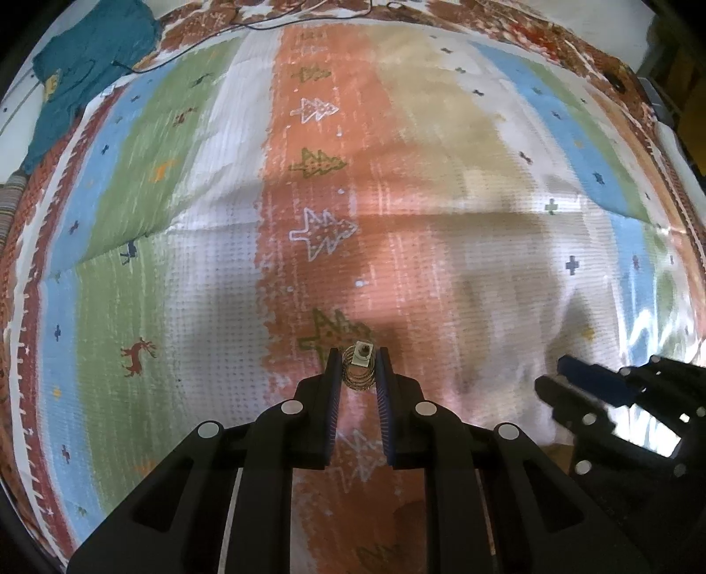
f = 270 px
Depth estimate for the striped cloth seen at (220, 247), please. In centimeters, please. -> 15.6
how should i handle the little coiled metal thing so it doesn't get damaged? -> grip it gently and don't squash the coils.
Is the spot at (349, 110) further away from the camera than the spot at (422, 288)? -> Yes
How far is the spot at (168, 438) from where the picture was taken, in centimeters? -> 11.9
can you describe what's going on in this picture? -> a black two-fingered gripper is holding a small metal piece with coiled wire rings. below it is a colorful striped cloth decorated with trees and little animals. another black mechanical part sticks in from the right, and there's some teal fabric in the top left corner.
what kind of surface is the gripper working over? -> it's over a cloth with wide stripes in orange, green, blue, white and tan.
